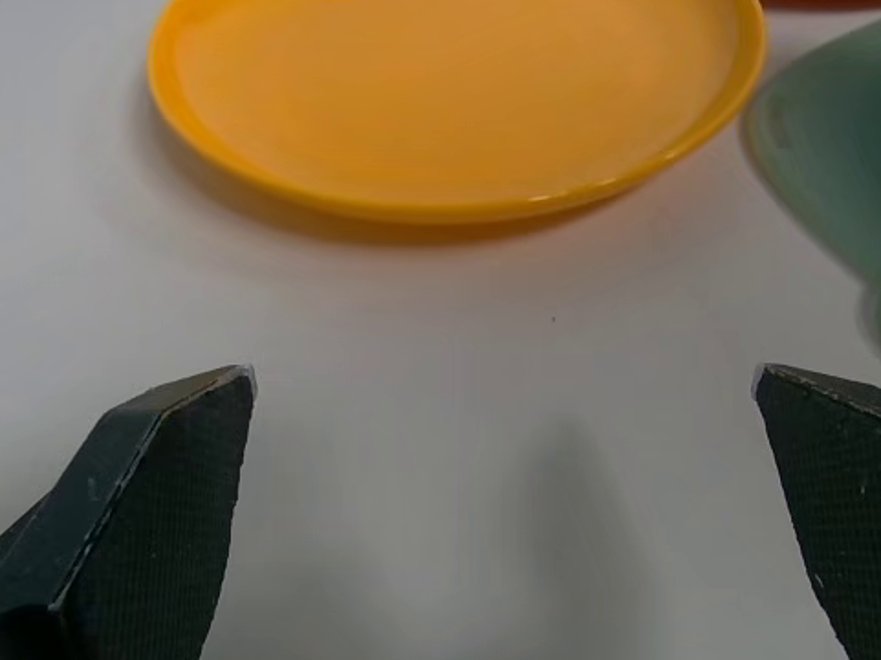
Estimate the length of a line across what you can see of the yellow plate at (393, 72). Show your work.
Real span ~ 19.1 cm
Opposite edges: (153, 98), (763, 33)
Span in the image = sqrt((763 - 153)**2 + (98 - 33)**2) = 613 px
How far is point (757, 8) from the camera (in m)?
0.23
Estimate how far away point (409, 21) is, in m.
0.27
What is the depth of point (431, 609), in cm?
12.8
